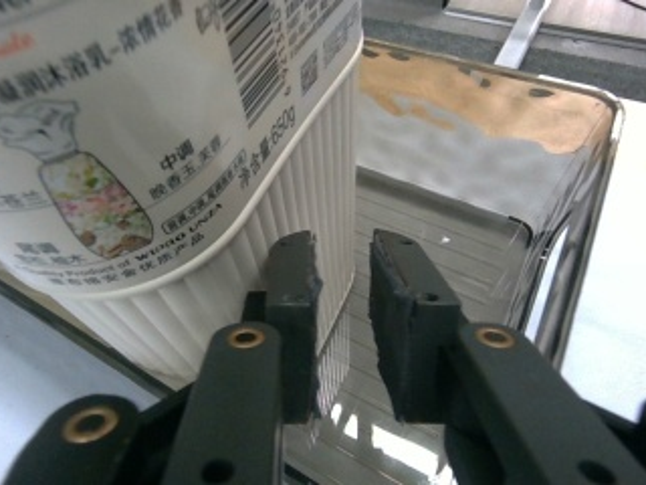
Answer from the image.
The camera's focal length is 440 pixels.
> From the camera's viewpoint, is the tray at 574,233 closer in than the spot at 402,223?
yes
